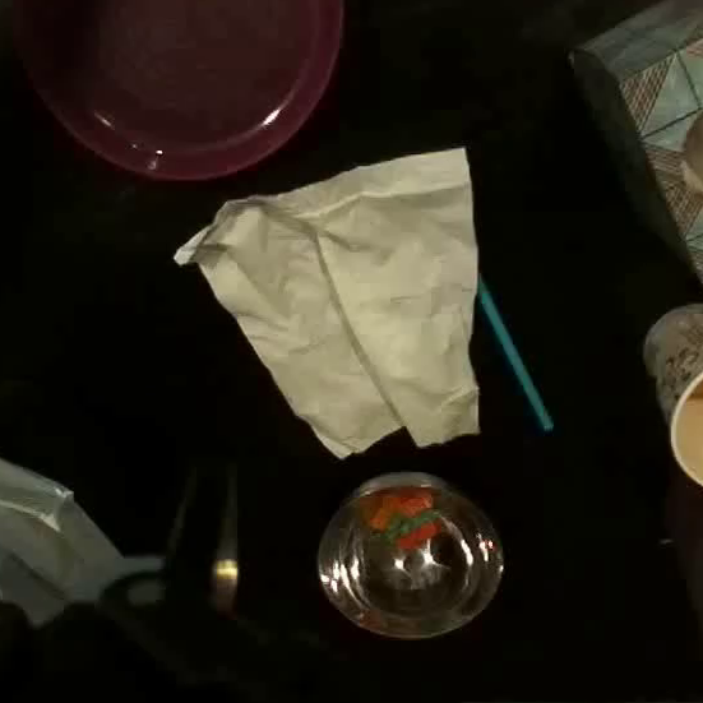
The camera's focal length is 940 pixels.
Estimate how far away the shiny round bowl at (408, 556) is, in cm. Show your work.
Actual size ~ 12.0 cm
Edge pixels: (340, 508), (478, 611)
Size in the image = sqrt((478 - 340)**2 + (611 - 508)**2) = 172 px
Depth = focal length * actual size / size in the image = 940 * 12.0 / 172 = 65.6 cm
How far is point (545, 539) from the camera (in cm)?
66.9
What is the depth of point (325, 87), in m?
0.54
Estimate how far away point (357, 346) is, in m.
0.62
